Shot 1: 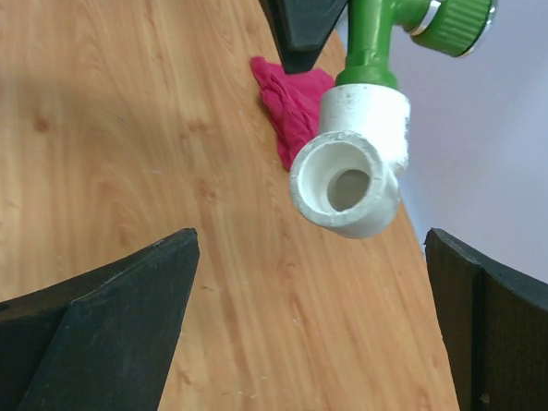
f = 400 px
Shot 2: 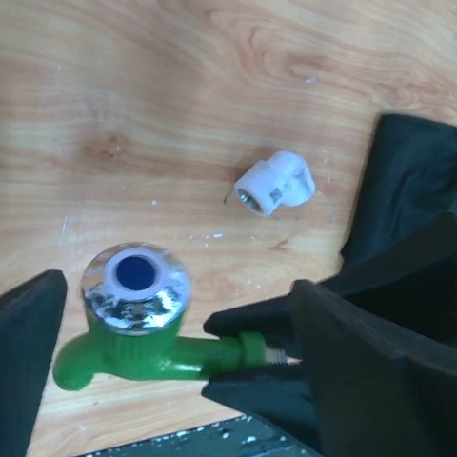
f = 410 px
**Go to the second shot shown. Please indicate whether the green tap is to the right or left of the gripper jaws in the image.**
left

